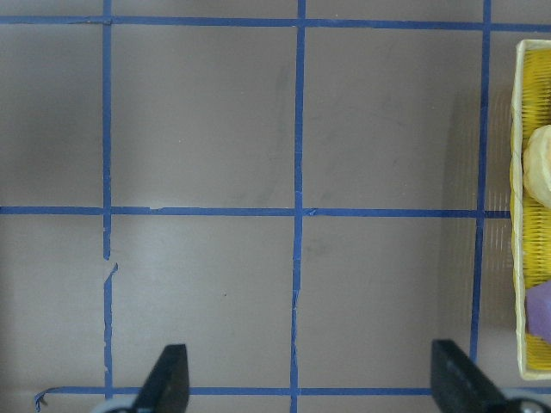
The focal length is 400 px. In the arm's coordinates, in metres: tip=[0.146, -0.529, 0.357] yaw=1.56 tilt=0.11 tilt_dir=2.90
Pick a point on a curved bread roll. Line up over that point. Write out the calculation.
Curved bread roll: at (536, 163)
Where the gripper would land: (282, 254)
Offset right in the picture: about 0.300 m
Offset up in the picture: about 0.105 m
Picture right, in the arm's axes = (cos(yaw), sin(yaw)) = (cos(1.56), sin(1.56)) = (0.011, 1.000)
Picture up, in the arm's axes = (-sin(yaw), cos(yaw)) = (-1.000, 0.011)
Move = offset right * picture right + offset up * picture up = 0.300 * (0.011, 1.000) + 0.105 * (-1.000, 0.011) = (-0.102, 0.301) m
New position = tip + move = (0.146, -0.529) + (-0.102, 0.301) = (0.044, -0.228) m
Length of the move = sqrt((-0.102)^2 + 0.301^2) = 0.318 m
Lined up before moving (within 0.02 m)? 0.318 >= 0.02, so no
